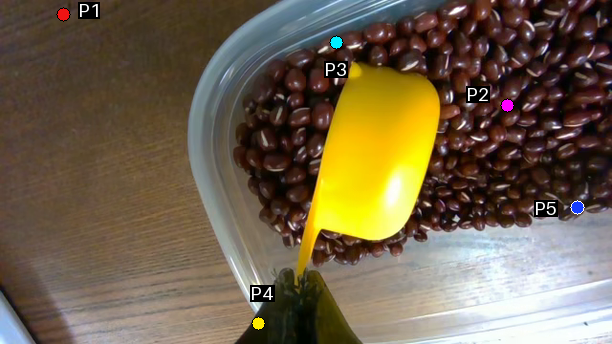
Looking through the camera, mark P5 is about 12.0 centimetres away.
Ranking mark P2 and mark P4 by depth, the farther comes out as mark P2.
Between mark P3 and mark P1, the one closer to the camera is mark P3.
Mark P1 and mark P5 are 25.0 centimetres apart.
